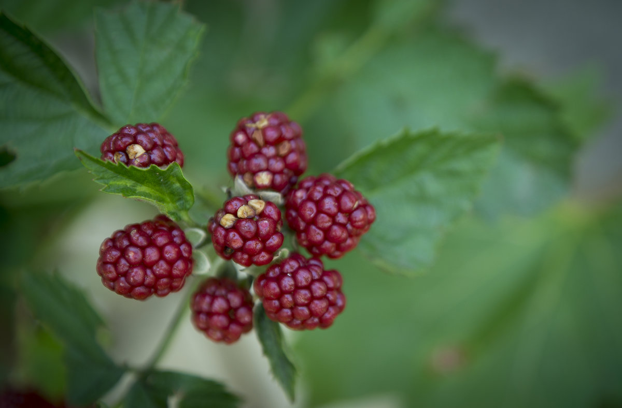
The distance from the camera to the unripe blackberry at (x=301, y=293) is 5 in.
